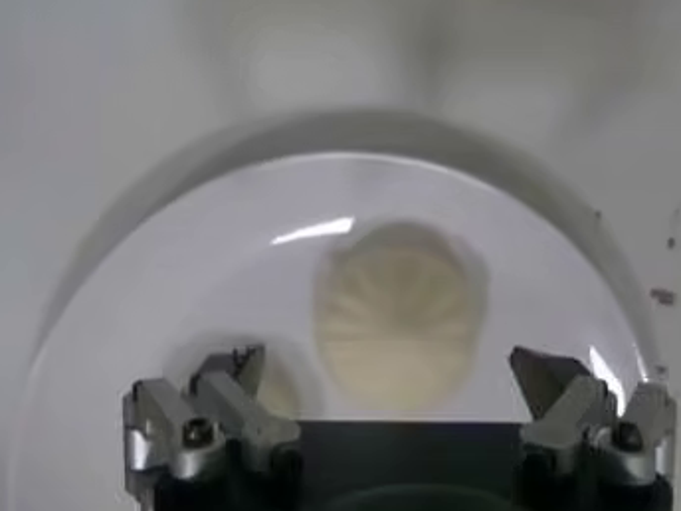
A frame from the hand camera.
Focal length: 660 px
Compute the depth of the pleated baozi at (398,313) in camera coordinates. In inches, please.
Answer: approximately 12.8 inches
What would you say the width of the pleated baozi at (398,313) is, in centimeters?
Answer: approximately 8.8 centimeters
